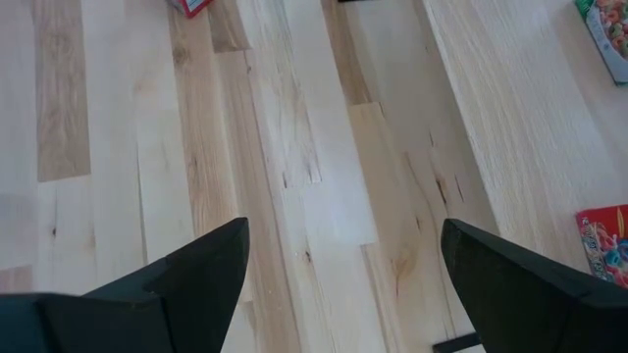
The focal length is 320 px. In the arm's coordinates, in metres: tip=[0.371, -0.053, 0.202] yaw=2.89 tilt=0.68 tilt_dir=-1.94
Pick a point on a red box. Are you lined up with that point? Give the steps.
Red box: at (601, 222)
Spot straight below the gripper: (308, 263)
Error right in the image ~ 0.151 m
Error up in the image ~ 0.014 m
Image right, in the arm's axes = (cos(yaw), sin(yaw)) = (cos(2.89), sin(2.89)) = (-0.969, 0.249)
Image up, in the arm's axes = (-sin(yaw), cos(yaw)) = (-0.249, -0.969)
Move = error right * image right + error up * image up = 0.151 * (-0.969, 0.249) + 0.014 * (-0.249, -0.969) = (-0.150, 0.024) m
Goal = tip + move = (0.371, -0.053) + (-0.150, 0.024) = (0.221, -0.029) m
Length of the move = sqrt((-0.150)**2 + 0.024**2) = 0.152 m
Lined up (within 0.02 m)? 0.152 >= 0.02, so no
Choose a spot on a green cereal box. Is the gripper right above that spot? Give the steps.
Green cereal box: at (613, 40)
Spot straight below the gripper: (308, 263)
Error right in the image ~ 0.193 m
Error up in the image ~ 0.136 m
Image right, in the arm's axes = (cos(yaw), sin(yaw)) = (cos(2.89), sin(2.89)) = (-0.969, 0.249)
Image up, in the arm's axes = (-sin(yaw), cos(yaw)) = (-0.249, -0.969)
Move = error right * image right + error up * image up = 0.193 * (-0.969, 0.249) + 0.136 * (-0.249, -0.969) = (-0.221, -0.084) m
Goal = tip + move = (0.371, -0.053) + (-0.221, -0.084) = (0.150, -0.137) m
Length of the move = sqrt((-0.221)**2 + (-0.084)**2) = 0.236 m
Lined up (within 0.02 m)? 0.236 >= 0.02, so no
